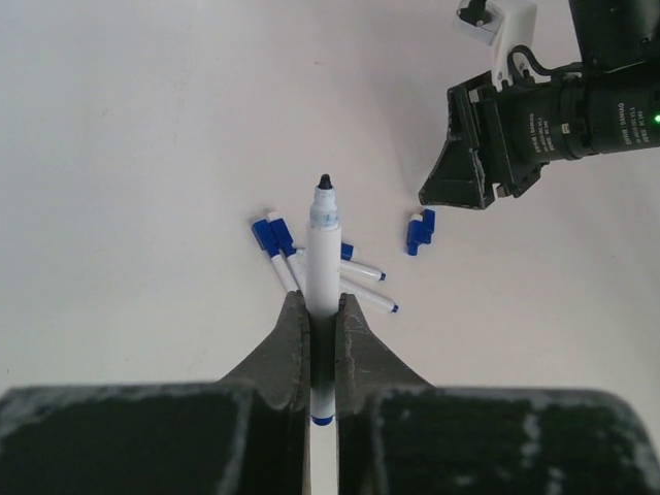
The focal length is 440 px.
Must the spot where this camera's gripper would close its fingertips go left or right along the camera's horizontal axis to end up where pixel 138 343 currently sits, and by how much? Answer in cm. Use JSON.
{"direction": "left", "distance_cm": 13.9}

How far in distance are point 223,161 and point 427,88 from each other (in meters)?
0.262

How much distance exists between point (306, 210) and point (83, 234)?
0.183m

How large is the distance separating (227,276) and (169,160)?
11.6 centimetres

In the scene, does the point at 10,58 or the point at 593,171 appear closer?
the point at 10,58

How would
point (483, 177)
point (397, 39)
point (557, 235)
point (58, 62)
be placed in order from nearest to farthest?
point (483, 177) < point (58, 62) < point (557, 235) < point (397, 39)

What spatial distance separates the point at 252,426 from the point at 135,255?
34.4 centimetres

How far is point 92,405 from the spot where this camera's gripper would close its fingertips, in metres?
0.117

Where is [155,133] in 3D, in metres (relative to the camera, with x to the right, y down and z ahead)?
(-0.154, -0.100, 0.389)

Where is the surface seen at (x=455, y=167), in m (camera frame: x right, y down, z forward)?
(0.106, -0.068, 0.375)

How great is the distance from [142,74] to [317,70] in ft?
0.572

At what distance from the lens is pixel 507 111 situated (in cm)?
32.6

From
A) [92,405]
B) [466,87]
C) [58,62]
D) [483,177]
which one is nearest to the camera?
[92,405]

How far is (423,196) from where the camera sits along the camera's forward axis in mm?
418

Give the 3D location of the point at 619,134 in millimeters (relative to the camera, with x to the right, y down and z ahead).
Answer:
(186, -73, 283)

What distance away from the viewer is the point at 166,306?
339 millimetres

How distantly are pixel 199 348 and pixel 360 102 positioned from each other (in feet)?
0.983

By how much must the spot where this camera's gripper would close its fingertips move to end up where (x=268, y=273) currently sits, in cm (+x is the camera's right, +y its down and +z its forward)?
(-5.0, 0.4, 22.4)

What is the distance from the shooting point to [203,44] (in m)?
0.441

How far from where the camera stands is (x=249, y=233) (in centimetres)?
38.1

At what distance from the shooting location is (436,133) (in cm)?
49.2

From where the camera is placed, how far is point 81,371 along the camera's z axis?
307 millimetres

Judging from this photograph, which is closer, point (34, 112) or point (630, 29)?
point (630, 29)

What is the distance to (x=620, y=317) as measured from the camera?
47.6 cm

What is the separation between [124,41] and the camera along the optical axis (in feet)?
1.359

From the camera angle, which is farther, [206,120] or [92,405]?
[206,120]

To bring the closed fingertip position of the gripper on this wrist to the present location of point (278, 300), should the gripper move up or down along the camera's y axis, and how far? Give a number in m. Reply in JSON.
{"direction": "down", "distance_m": 0.026}
